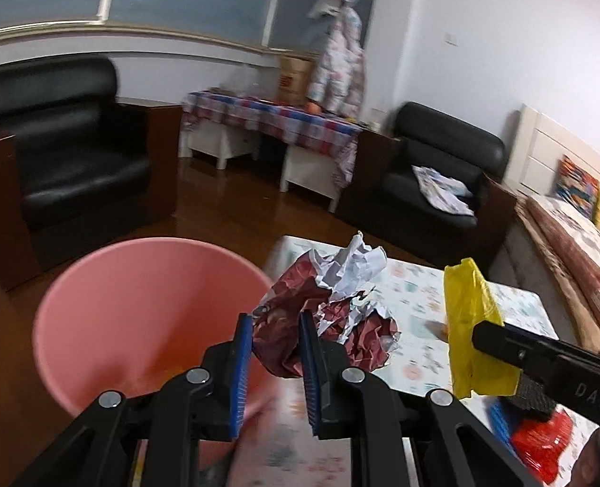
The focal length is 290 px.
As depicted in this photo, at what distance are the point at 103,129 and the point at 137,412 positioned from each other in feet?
4.971

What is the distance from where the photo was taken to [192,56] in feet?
5.464

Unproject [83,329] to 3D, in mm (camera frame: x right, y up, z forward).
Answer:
(-221, -89, 229)

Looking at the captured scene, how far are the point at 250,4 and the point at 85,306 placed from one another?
8.535 feet

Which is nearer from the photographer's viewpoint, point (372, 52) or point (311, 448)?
point (311, 448)

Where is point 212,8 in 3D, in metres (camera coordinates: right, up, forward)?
(-0.594, 1.722, 1.544)

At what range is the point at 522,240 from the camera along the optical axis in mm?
1015

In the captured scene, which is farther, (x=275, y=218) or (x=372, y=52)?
(x=372, y=52)

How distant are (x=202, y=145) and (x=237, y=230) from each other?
3.402 ft

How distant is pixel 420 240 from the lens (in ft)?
4.761

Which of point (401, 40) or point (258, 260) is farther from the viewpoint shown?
point (401, 40)

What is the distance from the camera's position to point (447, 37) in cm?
149.6

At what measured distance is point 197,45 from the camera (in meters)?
1.632

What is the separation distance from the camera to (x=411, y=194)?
1.391m

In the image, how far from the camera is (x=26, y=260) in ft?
2.229

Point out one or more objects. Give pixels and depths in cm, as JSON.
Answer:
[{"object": "crumpled paper ball", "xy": [329, 312], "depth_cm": 12.6}, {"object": "pink bin", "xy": [141, 312], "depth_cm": 31.7}]

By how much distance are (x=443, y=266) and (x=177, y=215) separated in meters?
1.401

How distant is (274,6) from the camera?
2.000 m
